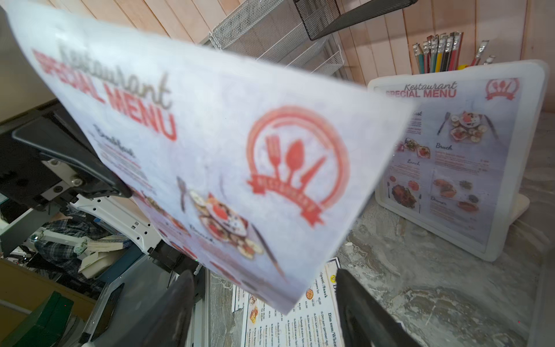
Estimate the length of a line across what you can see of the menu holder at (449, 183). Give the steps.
Actual size ~ 22.5 cm
Edges: (457, 70), (469, 252)
Apparent size = sqrt((469 - 457)**2 + (252 - 70)**2) = 182 px
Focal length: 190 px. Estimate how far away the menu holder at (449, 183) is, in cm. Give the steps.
Distance = focal length * actual size / apparent size = 190 * 22.5 / 182 = 23.5 cm
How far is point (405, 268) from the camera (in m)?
0.294
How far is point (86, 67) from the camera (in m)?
0.063
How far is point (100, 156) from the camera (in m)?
0.115
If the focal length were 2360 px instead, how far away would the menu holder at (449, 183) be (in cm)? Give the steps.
Distance = focal length * actual size / apparent size = 2360 * 22.5 / 182 = 291.8 cm
